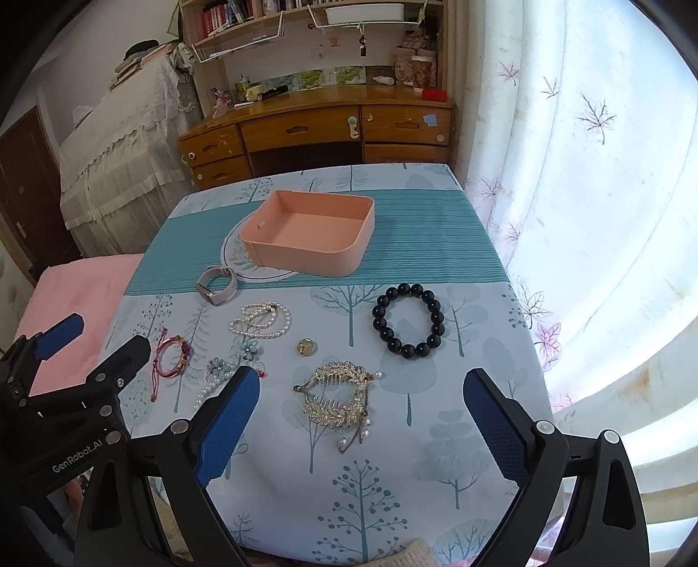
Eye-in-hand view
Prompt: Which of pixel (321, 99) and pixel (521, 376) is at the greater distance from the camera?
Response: pixel (321, 99)

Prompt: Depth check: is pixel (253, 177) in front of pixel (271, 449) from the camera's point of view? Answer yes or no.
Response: no

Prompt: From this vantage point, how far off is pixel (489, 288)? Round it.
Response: around 13 inches

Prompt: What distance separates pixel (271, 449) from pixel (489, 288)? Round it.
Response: around 13 inches

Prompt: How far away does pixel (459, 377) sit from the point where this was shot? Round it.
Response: around 10 inches

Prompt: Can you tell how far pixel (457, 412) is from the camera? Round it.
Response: around 9 inches

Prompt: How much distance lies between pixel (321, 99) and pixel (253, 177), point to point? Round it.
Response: around 19 inches

